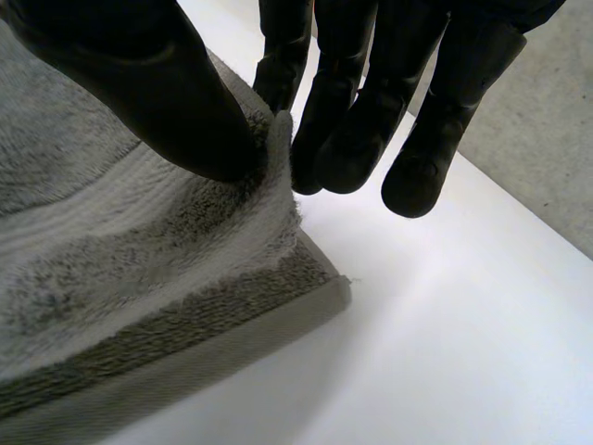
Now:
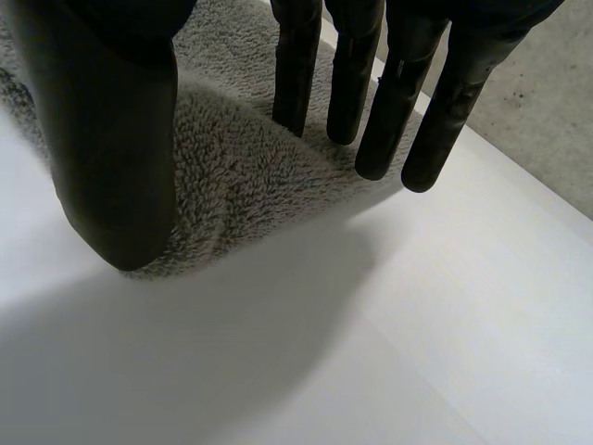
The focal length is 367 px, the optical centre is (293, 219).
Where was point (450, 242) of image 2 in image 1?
[336, 243]
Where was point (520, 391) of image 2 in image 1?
[363, 407]
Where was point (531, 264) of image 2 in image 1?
[436, 267]
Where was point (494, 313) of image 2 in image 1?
[364, 321]
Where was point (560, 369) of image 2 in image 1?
[425, 384]
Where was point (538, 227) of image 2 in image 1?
[463, 227]
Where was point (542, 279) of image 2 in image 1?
[444, 284]
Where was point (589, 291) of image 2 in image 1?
[502, 298]
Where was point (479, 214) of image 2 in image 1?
[387, 212]
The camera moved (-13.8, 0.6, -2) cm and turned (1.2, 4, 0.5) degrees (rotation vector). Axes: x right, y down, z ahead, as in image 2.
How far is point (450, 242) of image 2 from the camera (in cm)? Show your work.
Match in image 1: (336, 243)
Lens distortion: small
Corrected for the turn = (336, 243) rotated by (-1.2, -4, -0.5) degrees = (310, 250)
Disparity in x = 310 - 450 = -140 px
Pixels from centre = 310 - 293 = 17 px
Depth = (focal length * move right - pixels from centre * move ahead) / disparity = (367 * (-13.8) - 17 * (-2)) / (-140) = (-5064.6 - (-34)) / (-140) = -5030.6 / (-140) = 35.9 cm
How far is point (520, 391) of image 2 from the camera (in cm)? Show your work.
Match in image 1: (363, 407)
Lens distortion: small
Corrected for the turn = (363, 407) rotated by (-1.2, -4, -0.5) degrees = (339, 414)
Disparity in x = 339 - 520 = -181 px
Pixels from centre = 339 - 293 = 46 px
Depth = (focal length * move right - pixels from centre * move ahead) / disparity = (367 * (-13.8) - 46 * (-2)) / (-181) = (-5064.6 - (-92)) / (-181) = -4972.6 / (-181) = 27.5 cm
